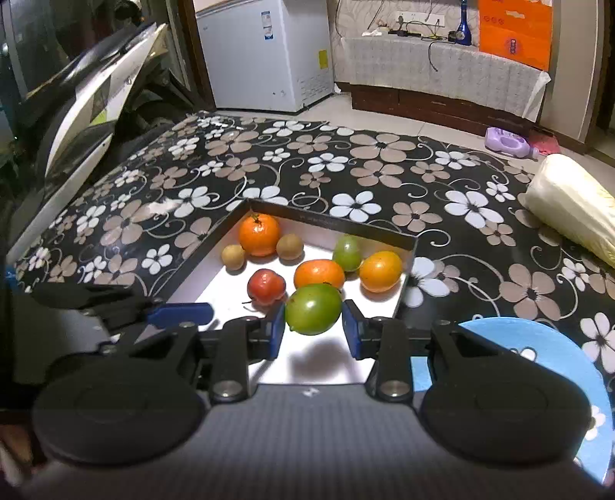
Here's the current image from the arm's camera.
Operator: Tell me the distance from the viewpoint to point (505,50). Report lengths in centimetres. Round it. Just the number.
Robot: 100
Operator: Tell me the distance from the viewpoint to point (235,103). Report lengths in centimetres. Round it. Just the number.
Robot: 197
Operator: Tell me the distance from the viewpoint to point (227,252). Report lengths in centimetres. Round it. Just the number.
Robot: 26
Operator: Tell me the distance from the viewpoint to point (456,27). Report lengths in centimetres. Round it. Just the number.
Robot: 131
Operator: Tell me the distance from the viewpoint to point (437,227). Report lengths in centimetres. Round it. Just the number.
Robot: 29
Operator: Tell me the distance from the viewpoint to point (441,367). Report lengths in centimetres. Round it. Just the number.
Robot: 7
